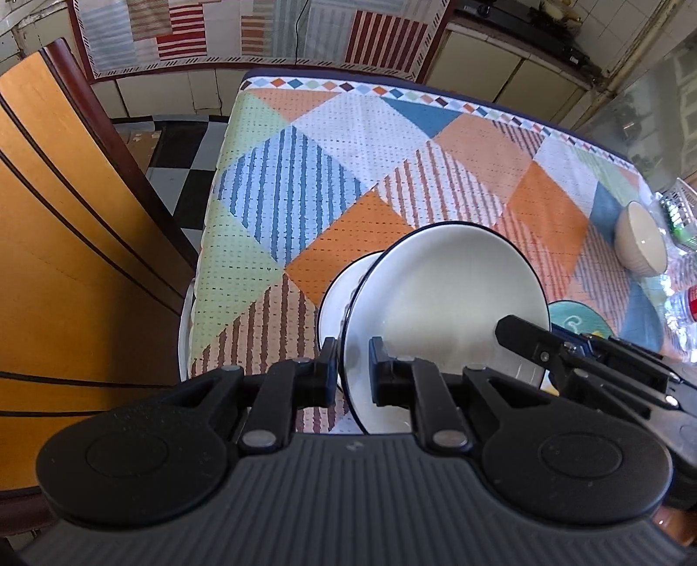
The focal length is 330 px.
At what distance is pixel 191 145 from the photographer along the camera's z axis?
1.183 metres

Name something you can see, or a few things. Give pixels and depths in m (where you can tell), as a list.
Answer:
- clear basket [680,209]
- table [349,144]: 0.342 m
- cream bowl [641,244]
- wooden chair [65,244]

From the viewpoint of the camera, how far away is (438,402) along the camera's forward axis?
0.073m

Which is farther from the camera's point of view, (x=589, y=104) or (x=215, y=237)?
(x=589, y=104)

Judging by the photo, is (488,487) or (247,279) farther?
(247,279)

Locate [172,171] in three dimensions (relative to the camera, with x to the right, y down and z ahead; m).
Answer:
(-0.724, -0.391, 1.130)

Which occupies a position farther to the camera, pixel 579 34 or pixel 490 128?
pixel 579 34

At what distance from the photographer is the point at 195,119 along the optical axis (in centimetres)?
119.6

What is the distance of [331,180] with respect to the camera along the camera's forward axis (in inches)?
12.59

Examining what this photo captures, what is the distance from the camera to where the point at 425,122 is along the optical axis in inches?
15.00

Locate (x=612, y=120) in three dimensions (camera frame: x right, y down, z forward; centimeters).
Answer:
(92.6, -52.7, 78.2)

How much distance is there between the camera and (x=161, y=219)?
1.299 ft

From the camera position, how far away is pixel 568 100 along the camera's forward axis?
1.073 m

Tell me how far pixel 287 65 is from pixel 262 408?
1.236 meters

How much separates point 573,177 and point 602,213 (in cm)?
7.6

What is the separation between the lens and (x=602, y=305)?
331 mm

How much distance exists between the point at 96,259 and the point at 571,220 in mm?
588

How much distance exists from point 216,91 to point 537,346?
1.349m
